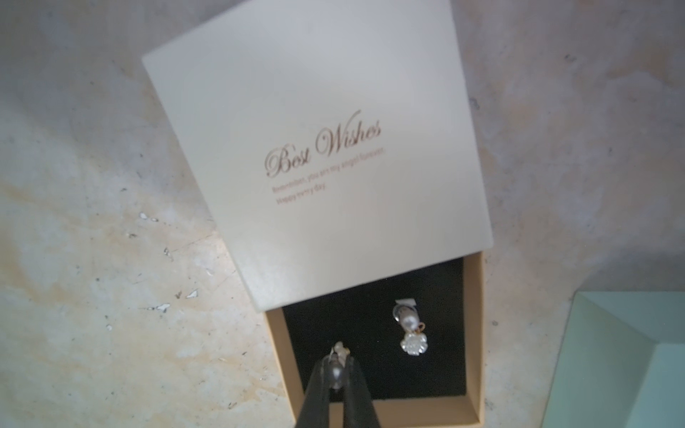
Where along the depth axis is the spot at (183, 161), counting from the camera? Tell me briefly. Somewhere near 12.3 cm.
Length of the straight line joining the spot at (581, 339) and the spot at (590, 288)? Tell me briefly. approx 2.5 cm
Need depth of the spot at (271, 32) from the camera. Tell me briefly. Roughly 7.6 cm.
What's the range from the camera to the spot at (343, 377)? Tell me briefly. It's about 8.4 cm away.
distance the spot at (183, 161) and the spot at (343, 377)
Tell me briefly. That's roughly 12.1 cm.
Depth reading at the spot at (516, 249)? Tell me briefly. Somewhere near 12.0 cm.
